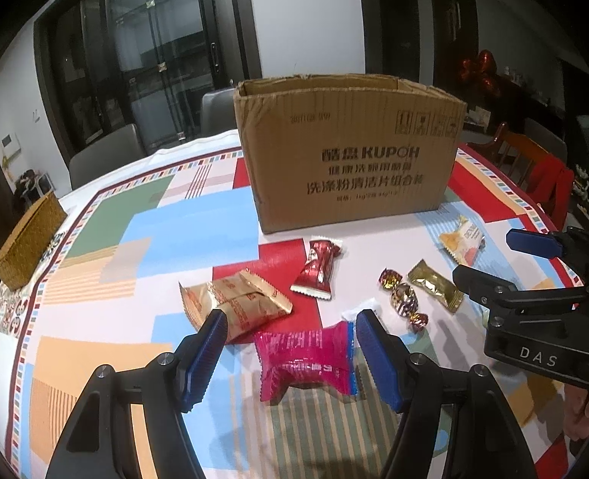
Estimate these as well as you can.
est. distance point [370, 271] to the crinkled magenta snack packet seen at [308, 361]: 11.2 cm
the crinkled magenta snack packet seen at [308, 361] observed depth: 12.9 cm
depth order point [344, 54] vs point [236, 411] - farther: point [344, 54]
line length point [360, 446] to point [236, 411]: 9.1 cm
